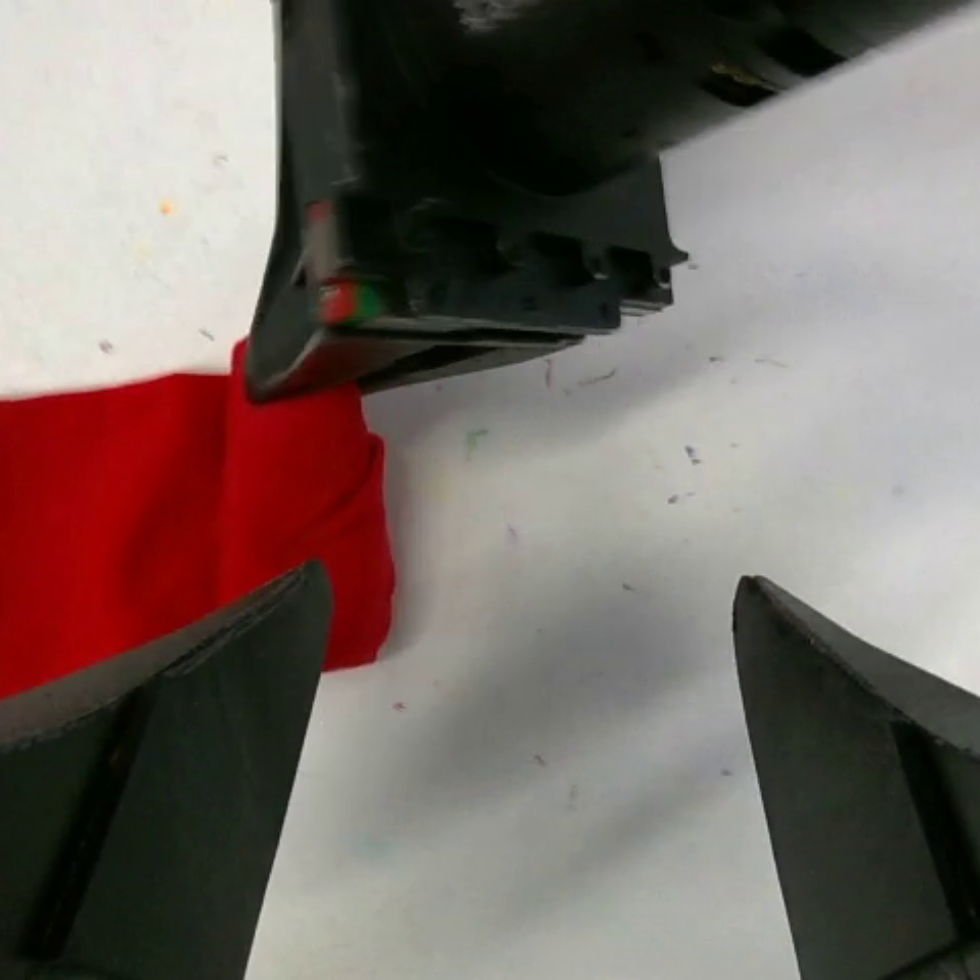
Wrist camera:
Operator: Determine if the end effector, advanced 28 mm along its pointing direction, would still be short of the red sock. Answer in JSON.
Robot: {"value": true}
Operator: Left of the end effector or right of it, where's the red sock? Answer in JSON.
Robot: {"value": "left"}
